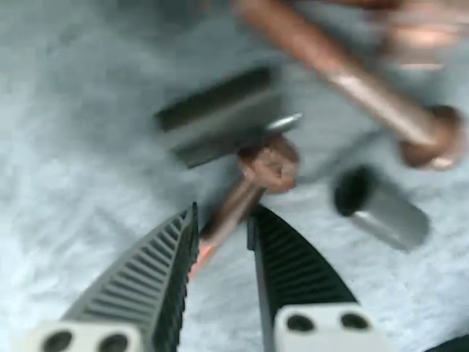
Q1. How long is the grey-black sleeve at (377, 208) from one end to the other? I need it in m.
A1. 0.043 m.

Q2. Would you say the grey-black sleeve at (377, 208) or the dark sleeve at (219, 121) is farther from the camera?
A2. The grey-black sleeve.

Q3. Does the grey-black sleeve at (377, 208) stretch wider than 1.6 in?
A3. No.

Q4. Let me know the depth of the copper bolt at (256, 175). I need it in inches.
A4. 4.4 in.

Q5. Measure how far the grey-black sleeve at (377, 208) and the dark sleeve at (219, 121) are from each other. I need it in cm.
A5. 6.7 cm.

